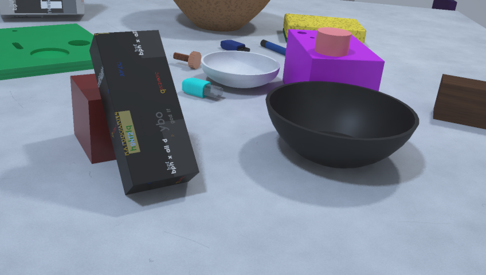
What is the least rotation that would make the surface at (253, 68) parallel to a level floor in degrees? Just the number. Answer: 35
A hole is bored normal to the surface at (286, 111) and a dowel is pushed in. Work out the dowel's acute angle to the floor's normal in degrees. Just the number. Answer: 55
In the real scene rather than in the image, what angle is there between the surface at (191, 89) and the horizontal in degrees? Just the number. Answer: 90
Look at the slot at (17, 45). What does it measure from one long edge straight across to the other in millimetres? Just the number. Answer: 7
